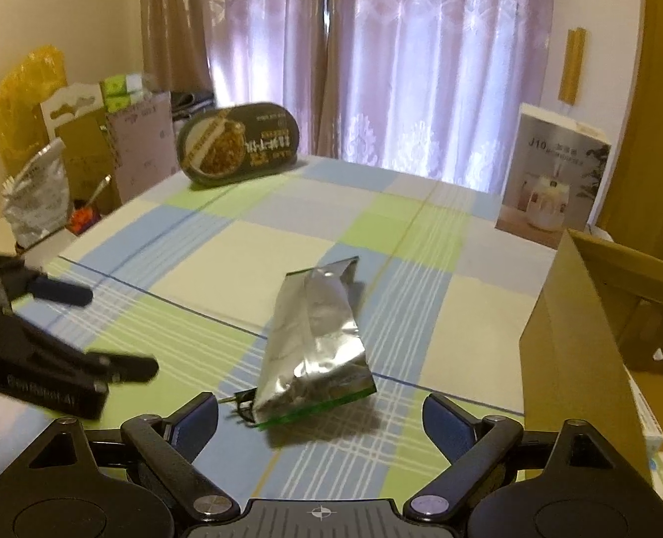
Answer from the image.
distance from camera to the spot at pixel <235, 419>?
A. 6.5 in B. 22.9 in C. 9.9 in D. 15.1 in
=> C
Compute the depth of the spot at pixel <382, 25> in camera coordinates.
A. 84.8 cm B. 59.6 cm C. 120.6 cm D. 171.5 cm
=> C
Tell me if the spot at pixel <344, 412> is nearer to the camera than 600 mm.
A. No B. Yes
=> B
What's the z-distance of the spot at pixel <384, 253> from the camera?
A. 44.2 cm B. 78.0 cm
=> A
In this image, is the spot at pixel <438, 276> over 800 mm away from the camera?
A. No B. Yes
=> A
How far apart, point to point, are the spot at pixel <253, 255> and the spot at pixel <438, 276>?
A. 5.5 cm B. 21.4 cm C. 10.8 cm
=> B
